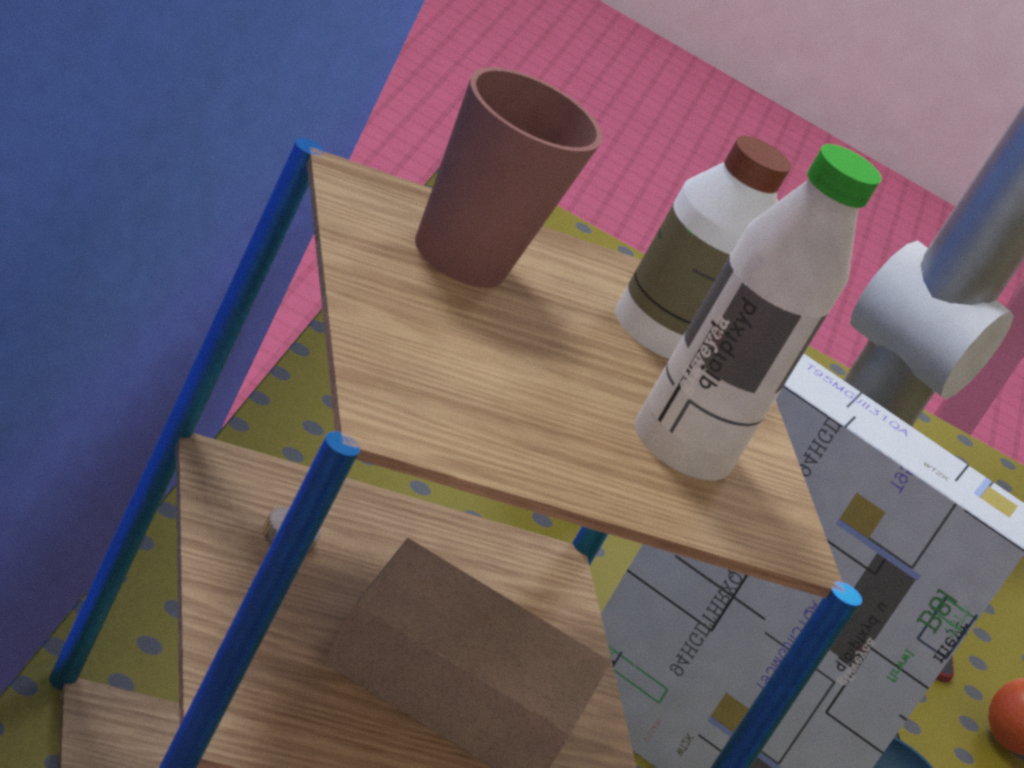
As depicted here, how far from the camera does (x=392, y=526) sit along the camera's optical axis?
1.311 m

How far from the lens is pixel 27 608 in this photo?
73.07 inches

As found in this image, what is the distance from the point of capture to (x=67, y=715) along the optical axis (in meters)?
1.360

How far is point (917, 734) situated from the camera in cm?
174.5

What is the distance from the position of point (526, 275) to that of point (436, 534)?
0.632 ft

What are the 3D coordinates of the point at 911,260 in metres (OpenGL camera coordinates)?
(0.314, 0.097, -1.882)

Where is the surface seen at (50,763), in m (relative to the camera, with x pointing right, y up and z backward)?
(-0.257, -0.211, -1.331)

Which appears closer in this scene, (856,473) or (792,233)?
(792,233)

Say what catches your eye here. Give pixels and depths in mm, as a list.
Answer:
- cup [502,174]: 1124 mm
- bottle [698,242]: 1163 mm

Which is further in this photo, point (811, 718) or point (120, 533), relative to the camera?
point (811, 718)

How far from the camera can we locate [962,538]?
1.430m

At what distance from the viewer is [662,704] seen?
5.106ft

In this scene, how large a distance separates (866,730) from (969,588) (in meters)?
0.123

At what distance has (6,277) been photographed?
123.6 cm

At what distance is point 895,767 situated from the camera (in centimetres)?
168.0

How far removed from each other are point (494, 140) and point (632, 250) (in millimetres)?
1081

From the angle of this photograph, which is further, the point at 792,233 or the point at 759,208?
the point at 759,208

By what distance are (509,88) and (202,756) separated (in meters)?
0.352
